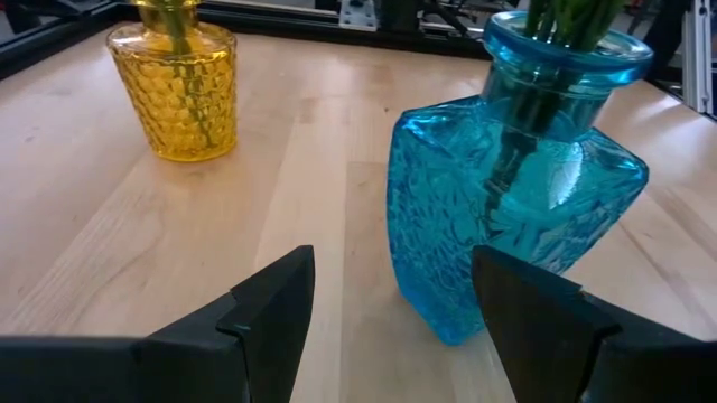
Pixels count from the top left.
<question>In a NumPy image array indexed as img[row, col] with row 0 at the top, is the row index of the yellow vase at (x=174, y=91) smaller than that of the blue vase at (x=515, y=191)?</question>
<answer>yes</answer>
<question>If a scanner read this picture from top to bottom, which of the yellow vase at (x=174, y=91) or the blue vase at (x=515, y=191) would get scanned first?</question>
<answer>the yellow vase</answer>
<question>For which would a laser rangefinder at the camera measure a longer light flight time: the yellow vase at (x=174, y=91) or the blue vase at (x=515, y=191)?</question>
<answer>the yellow vase</answer>
